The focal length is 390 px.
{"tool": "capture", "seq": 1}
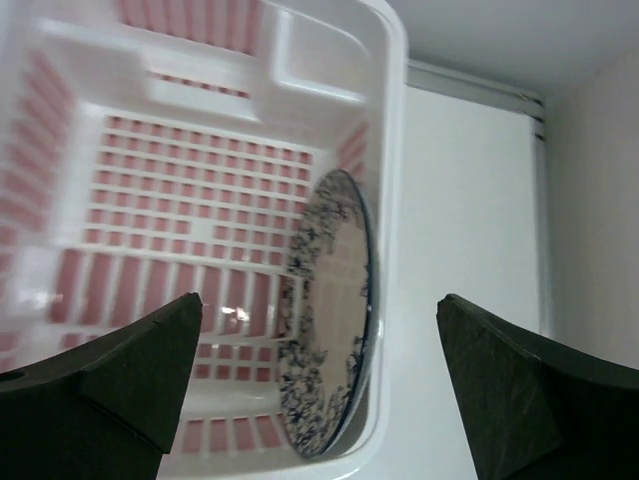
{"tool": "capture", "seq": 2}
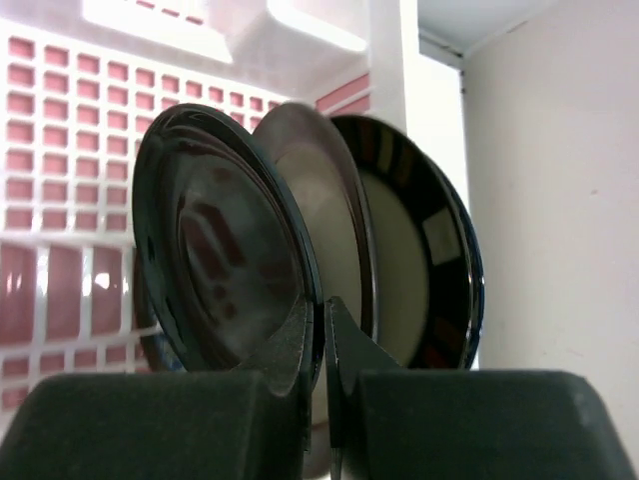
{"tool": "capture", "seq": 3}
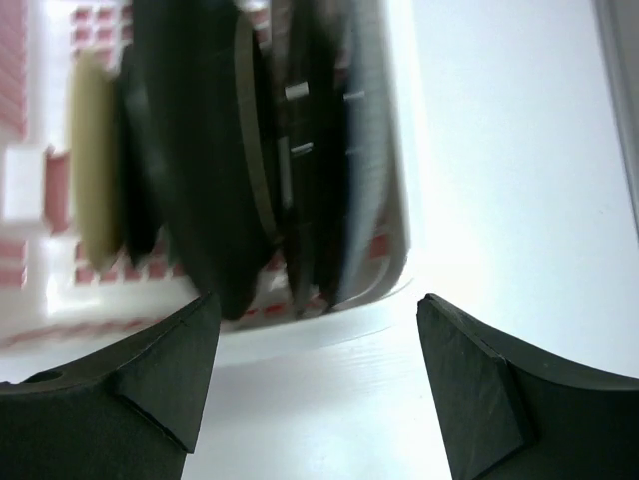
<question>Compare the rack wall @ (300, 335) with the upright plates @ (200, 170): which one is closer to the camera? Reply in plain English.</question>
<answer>In the comparison between the rack wall @ (300, 335) and the upright plates @ (200, 170), the closer to the camera is the upright plates.</answer>
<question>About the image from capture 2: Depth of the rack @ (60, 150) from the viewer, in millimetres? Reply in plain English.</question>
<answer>The range from the camera to the rack @ (60, 150) is 281 millimeters.</answer>
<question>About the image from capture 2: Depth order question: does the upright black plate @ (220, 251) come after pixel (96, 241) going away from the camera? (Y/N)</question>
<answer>N</answer>
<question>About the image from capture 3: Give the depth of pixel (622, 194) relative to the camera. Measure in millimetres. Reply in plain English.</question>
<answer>The image puts pixel (622, 194) at a depth of 410 millimeters.</answer>
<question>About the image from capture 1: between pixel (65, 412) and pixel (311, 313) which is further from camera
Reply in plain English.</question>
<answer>Between pixel (311, 313) and pixel (65, 412), the one that lies farther from the camera is pixel (311, 313).</answer>
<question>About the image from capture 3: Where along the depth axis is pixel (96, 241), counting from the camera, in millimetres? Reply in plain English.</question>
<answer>From where the picture was taken, pixel (96, 241) is about 230 millimeters away.</answer>
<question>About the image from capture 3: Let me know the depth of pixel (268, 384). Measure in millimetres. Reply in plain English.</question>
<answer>Pixel (268, 384) lies at roughly 347 millimeters from the camera.</answer>
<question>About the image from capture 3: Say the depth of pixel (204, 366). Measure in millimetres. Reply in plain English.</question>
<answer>The z-distance from the camera to pixel (204, 366) is 127 millimeters.</answer>
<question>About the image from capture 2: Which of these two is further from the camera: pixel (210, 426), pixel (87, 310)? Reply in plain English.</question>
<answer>Out of pixel (210, 426) and pixel (87, 310), the one further from the camera is pixel (87, 310).</answer>
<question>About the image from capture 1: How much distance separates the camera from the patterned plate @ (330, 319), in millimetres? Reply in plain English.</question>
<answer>The depth at the patterned plate @ (330, 319) is 319 millimeters.</answer>
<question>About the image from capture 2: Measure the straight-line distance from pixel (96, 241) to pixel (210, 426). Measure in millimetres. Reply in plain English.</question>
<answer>Measured in 3D, the distance from pixel (96, 241) to pixel (210, 426) is 303 millimeters.</answer>
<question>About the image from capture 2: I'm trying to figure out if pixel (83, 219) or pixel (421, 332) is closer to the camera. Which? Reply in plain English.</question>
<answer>When pixel (83, 219) and pixel (421, 332) are compared by distance to the camera, the closer is pixel (421, 332).</answer>
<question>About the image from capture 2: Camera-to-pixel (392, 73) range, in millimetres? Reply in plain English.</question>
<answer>The range from the camera to pixel (392, 73) is 315 millimeters.</answer>
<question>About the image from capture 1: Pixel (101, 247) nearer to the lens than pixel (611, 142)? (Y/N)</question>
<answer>Y</answer>
